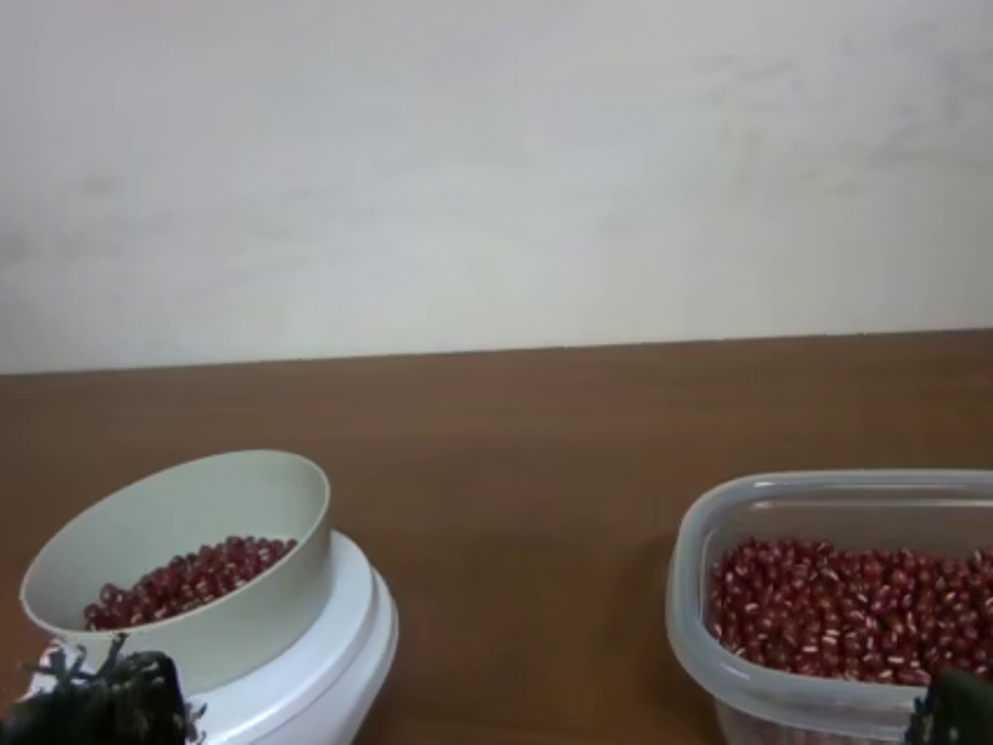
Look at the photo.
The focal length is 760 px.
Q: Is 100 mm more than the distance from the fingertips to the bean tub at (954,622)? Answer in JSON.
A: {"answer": false}
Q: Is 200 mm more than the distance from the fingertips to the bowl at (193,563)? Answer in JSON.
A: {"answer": false}
